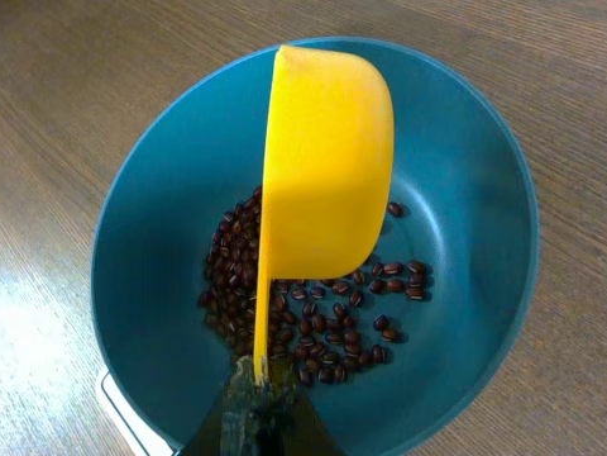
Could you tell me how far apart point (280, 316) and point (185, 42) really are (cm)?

Around 27.7 centimeters.

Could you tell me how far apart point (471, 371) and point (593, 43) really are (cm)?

Around 23.1 centimeters.

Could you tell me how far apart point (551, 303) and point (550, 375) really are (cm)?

Around 3.4 centimeters.

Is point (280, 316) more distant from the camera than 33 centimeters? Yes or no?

no

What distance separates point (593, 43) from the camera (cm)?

It's roughly 25.7 centimeters from the lens.

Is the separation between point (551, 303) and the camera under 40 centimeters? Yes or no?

yes

